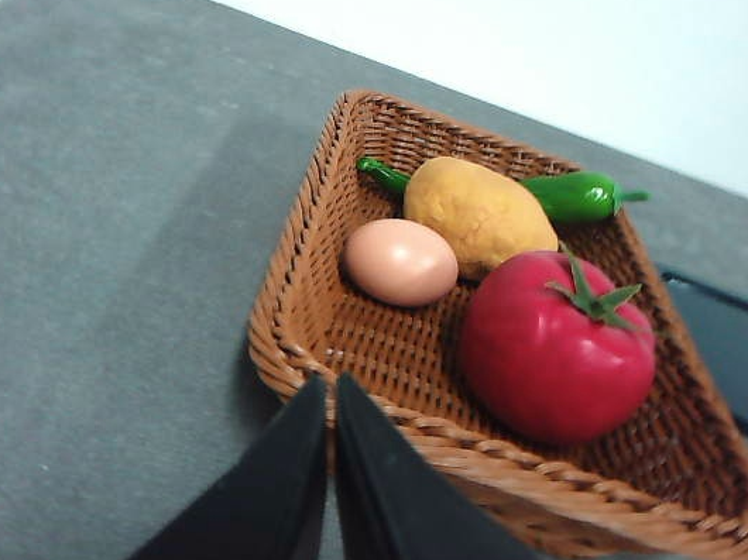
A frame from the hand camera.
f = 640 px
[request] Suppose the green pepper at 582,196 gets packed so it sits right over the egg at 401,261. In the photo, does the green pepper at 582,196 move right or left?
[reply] left
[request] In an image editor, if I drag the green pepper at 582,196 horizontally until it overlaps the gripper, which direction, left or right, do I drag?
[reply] left
